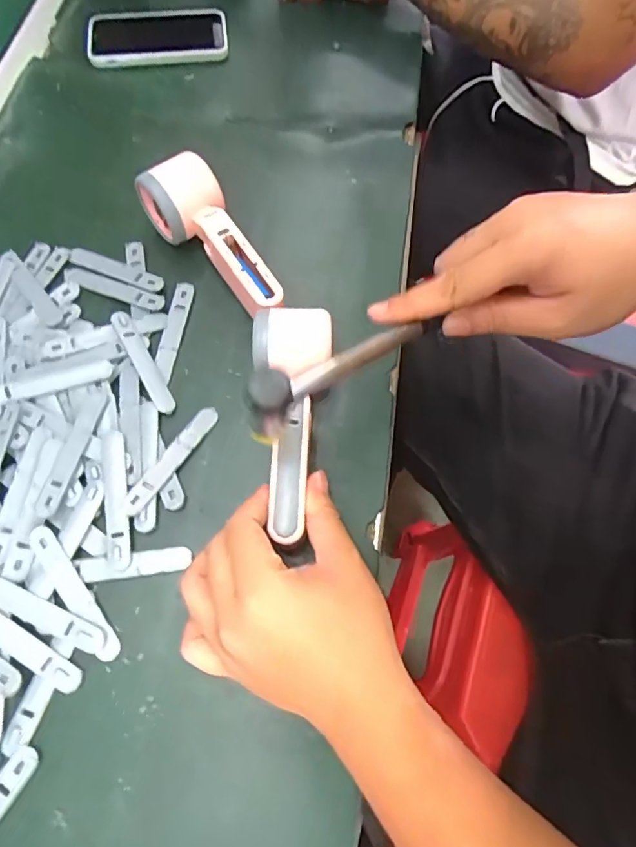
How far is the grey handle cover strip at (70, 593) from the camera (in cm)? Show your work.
Edge pixels: (33, 529), (115, 658)
True size: about 9.7 cm
Size in the image = sqrt((115 - 33)^2 + (658 - 529)^2) = 153 px
Focal length: about 510 px
Distance = focal length * true size / size in the image = 510 * 9.7 / 153 = 32.3 cm
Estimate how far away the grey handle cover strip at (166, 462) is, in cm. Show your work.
Edge pixels: (215, 409), (125, 512)
True size: about 9.6 cm
Size in the image = sqrt((215 - 125)^2 + (512 - 409)^2) = 137 px
Distance = focal length * true size / size in the image = 510 * 9.6 / 137 = 35.7 cm
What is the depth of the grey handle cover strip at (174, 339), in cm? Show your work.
Edge pixels: (188, 283), (162, 376)
True size: about 7.7 cm
Size in the image = sqrt((188 - 162)^2 + (376 - 283)^2) = 97 px
Distance = focal length * true size / size in the image = 510 * 7.7 / 97 = 40.5 cm
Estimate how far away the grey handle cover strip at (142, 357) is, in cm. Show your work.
Edge pixels: (117, 312), (170, 414)
True size: about 8.7 cm
Size in the image = sqrt((170 - 117)^2 + (414 - 312)^2) = 115 px
Distance = focal length * true size / size in the image = 510 * 8.7 / 115 = 38.6 cm
